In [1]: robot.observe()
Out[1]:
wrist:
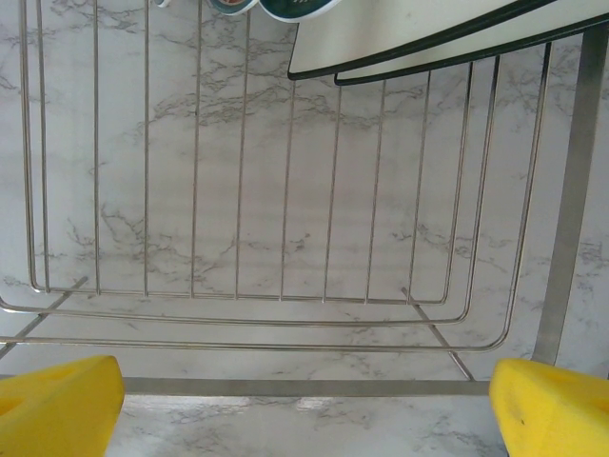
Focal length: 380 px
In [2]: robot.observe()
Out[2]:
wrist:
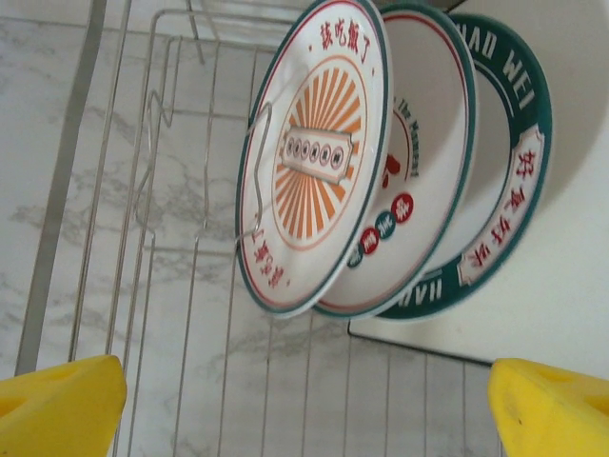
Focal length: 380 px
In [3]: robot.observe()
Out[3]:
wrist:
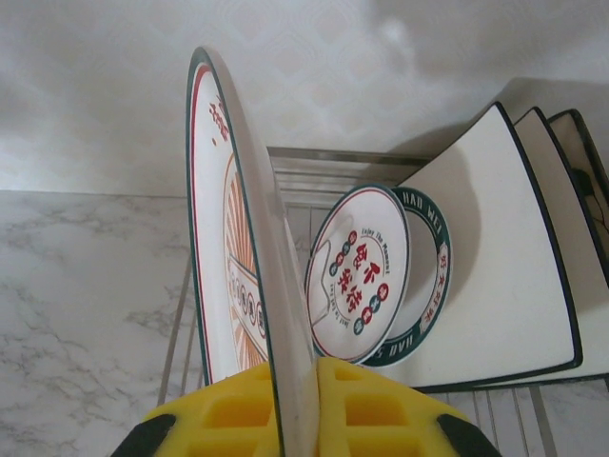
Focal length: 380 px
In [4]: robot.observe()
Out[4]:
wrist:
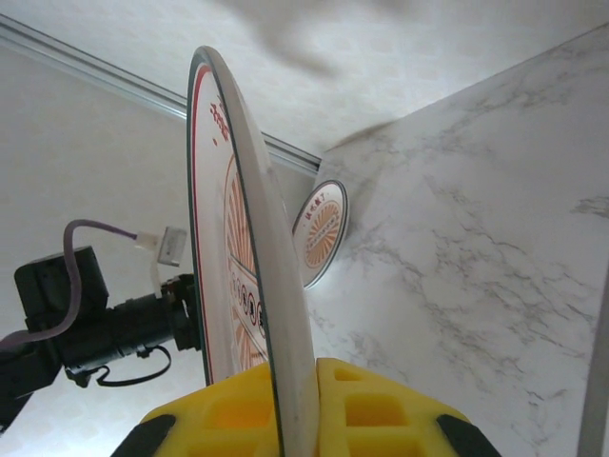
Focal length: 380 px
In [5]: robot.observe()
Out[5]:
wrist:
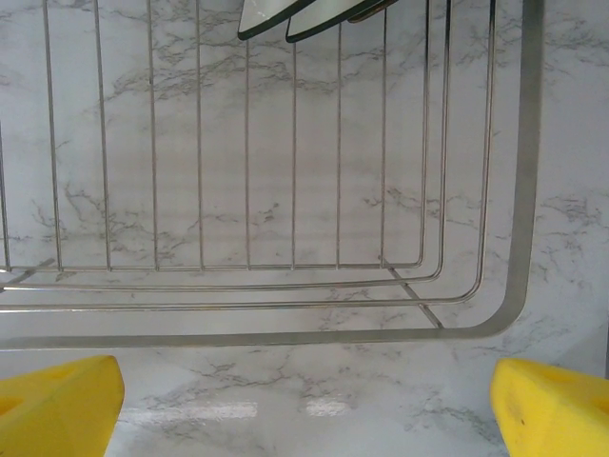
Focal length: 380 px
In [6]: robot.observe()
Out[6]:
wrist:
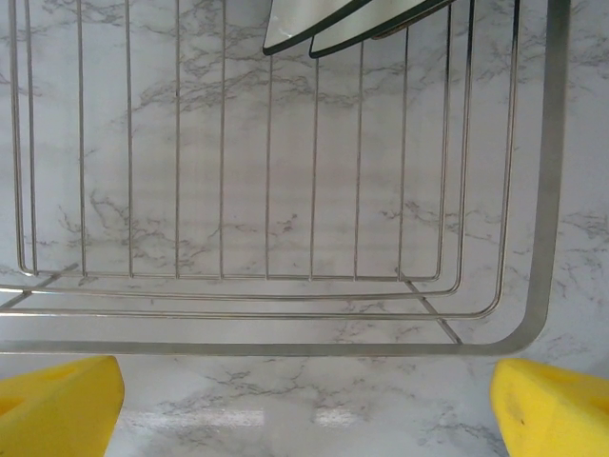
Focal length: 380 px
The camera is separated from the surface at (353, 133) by 10.7 inches.
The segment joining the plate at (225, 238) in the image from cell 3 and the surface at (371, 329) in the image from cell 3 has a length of 8.1 inches.
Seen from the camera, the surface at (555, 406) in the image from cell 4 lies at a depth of 10.2 inches.
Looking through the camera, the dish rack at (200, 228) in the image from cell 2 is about 11.9 inches away.
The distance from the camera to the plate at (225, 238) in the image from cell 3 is 6.7 inches.
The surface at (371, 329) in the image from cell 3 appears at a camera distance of 13.1 inches.
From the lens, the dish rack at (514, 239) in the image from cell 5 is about 7.1 inches away.
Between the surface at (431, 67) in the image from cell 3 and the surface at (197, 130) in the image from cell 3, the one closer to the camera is the surface at (197, 130) in the image from cell 3.
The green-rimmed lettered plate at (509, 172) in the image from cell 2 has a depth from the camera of 6.9 inches.
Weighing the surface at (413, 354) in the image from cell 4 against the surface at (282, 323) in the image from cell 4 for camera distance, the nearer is the surface at (282, 323) in the image from cell 4.
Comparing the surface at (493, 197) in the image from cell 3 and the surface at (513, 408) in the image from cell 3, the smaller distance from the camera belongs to the surface at (493, 197) in the image from cell 3.
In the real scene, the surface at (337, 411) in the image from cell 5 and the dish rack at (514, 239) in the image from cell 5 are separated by 7.5 inches, point to point.
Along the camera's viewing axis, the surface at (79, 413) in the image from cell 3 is 15.2 inches out.
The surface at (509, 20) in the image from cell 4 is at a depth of 13.5 inches.
